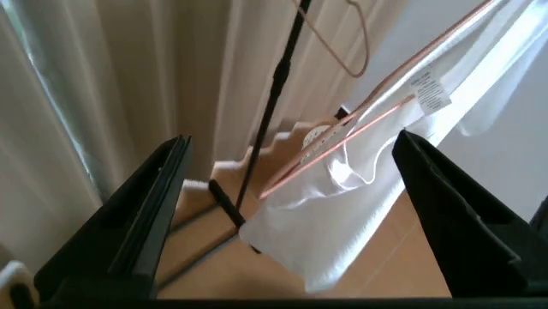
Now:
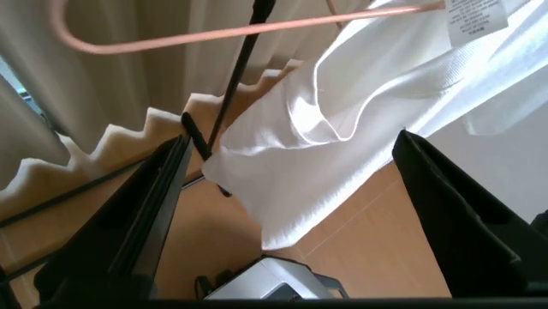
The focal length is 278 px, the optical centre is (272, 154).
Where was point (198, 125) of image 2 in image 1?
[224, 190]
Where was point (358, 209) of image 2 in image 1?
[387, 251]
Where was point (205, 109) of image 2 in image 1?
[228, 174]
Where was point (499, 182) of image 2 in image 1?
[517, 200]
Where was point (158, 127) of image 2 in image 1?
[189, 196]
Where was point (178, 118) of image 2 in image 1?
[206, 185]
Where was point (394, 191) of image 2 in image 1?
[418, 229]
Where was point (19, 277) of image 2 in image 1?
out of view
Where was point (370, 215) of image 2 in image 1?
[400, 256]
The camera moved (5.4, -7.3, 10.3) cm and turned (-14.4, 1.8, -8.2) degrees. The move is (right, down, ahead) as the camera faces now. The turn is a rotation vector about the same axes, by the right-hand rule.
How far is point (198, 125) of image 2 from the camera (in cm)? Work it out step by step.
Same point in image 1: (224, 190)
Lens distortion: small
Corrected for the turn = (224, 190) rotated by (14.4, -1.8, 8.2) degrees = (215, 112)
Shift in x = 215 - 198 = 17 px
Pixels from centre = 215 - 272 = -57 px
Depth = (focal length * move right - pixels from centre * move ahead) / shift = (278 * 5.4 - (-57) * 10.3) / 17 = (1501.2 - (-587.1)) / 17 = 2088.3 / 17 = 122.8 cm
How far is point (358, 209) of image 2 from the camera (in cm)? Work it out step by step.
Same point in image 1: (387, 251)
Lens distortion: small
Corrected for the turn = (387, 251) rotated by (14.4, -1.8, 8.2) degrees = (361, 191)
Shift in y = 191 - 209 = -18 px
Pixels from centre = 191 - 154 = 37 px
Depth = (focal length * move down - pixels from centre * move ahead) / shift = (278 * (-7.3) - 37 * 10.3) / (-18) = (-2029.4 - 381.1) / (-18) = -2410.5 / (-18) = 133.9 cm
